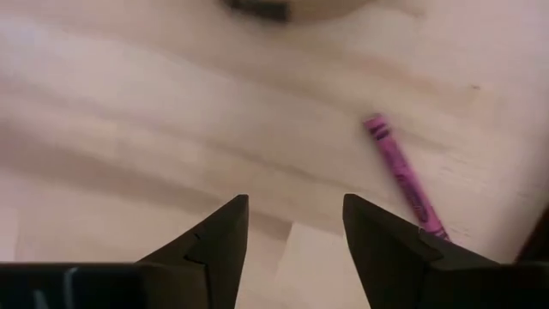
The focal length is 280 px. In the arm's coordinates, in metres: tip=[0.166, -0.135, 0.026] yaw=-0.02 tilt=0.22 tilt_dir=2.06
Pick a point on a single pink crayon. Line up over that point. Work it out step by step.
Single pink crayon: at (403, 175)
Where the gripper would land: (300, 180)
Error right in the picture: about 0.052 m
Error up in the picture: about 0.004 m
Picture right, in the arm's axes = (cos(yaw), sin(yaw)) = (cos(-0.02), sin(-0.02)) = (1.000, -0.020)
Picture up, in the arm's axes = (-sin(yaw), cos(yaw)) = (0.020, 1.000)
Move = error right * picture right + error up * picture up = 0.052 * (1.000, -0.020) + 0.004 * (0.020, 1.000) = (0.052, 0.003) m
Target = tip + move = (0.166, -0.135) + (0.052, 0.003) = (0.218, -0.132) m
Distance to move = sqrt(0.052^2 + 0.003^2) = 0.052 m
Already lined up (within 0.02 m)? 0.052 >= 0.02, so no
